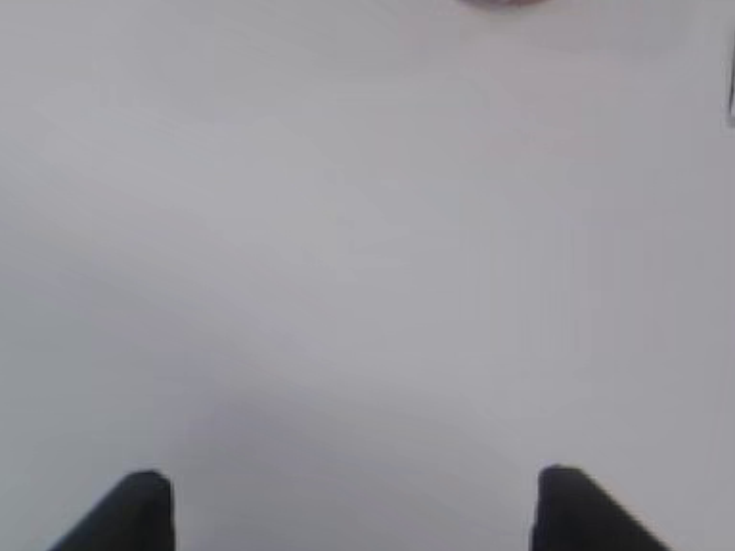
**how far away is point (316, 2) from the camera in this shot
Answer in centimetres.**
25.4

**Find the real distance, not the image one, between point (265, 150) and point (316, 2). Answer in centimetres.**
4.2

**In this photo, does point (87, 484) lie less than 20 cm from the point the shot was taken from? (yes/no)**
no

**What's the straight distance from point (479, 50) over to point (601, 87)? Answer in centimetres.**
3.8

**Checking: how far is point (138, 297) from my camera right now? Answer in centimetres.**
24.8

